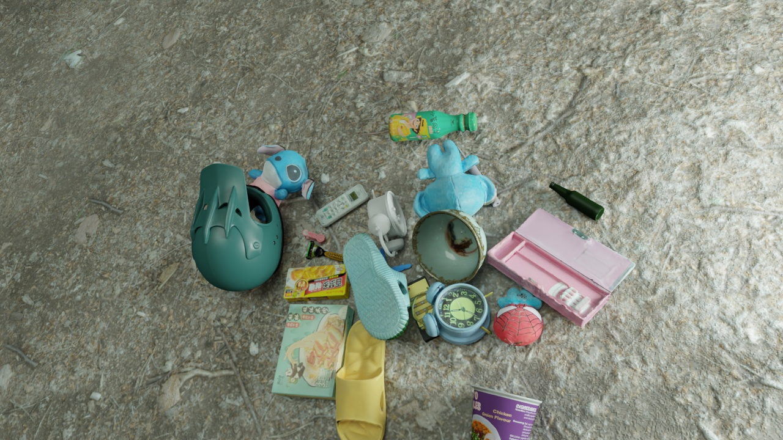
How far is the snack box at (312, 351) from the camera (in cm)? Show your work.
Edge pixels: (324, 304), (304, 397)
Actual size ≈ 20.1 cm
Apparent size = √((324 - 304)² + (397 - 304)²) = 95 px
Focal length ≈ 560 px
Distance from the camera = focal length · actual size / apparent size = 560 · 20.1 / 95 = 118.5 cm
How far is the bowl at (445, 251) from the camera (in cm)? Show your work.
Edge pixels: (412, 246), (486, 246)
Actual size ≈ 15.3 cm
Apparent size = 486 - 412 = 74 px
Distance from the camera = focal length · actual size / apparent size = 560 · 15.3 / 74 = 115.8 cm
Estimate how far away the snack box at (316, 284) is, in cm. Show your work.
Edge pixels: (284, 288), (349, 285)
Actual size ≈ 14.7 cm
Apparent size = √((349 - 284)² + (288 - 285)²) = 65 px
Distance from the camera = focal length · actual size / apparent size = 560 · 14.7 / 65 = 126.6 cm
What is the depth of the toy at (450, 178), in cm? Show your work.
Edge pixels: (413, 201), (498, 201)
Actual size ≈ 18.5 cm
Apparent size = 498 - 413 = 85 px
Distance from the camera = focal length · actual size / apparent size = 560 · 18.5 / 85 = 121.9 cm
